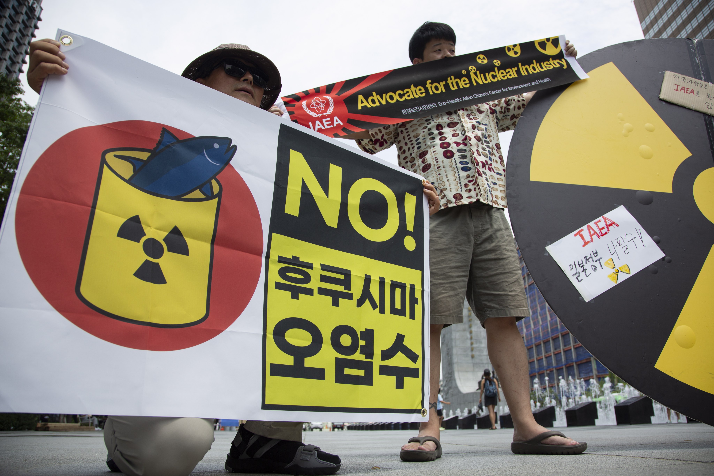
- Straight-line distance, the beige bucket hat at (241, 54) to the brown flip flop at (546, 448)? (in m) Tell me briefly.
- ~1.52 meters
- How far is it from the man in patterned shirt at (469, 235) over to the black sunglasses at (242, 71)? (in m) Tell me briefly.
- It comes to 0.93 meters.
- What's the physical length of the man in patterned shirt at (469, 235)? (in m) Tell me briefly.
- I'd say 1.51 meters.
- Quick check: width of the beige bucket hat at (241, 54)? (in m) Tell me briefly.
- Just about 0.28 meters.
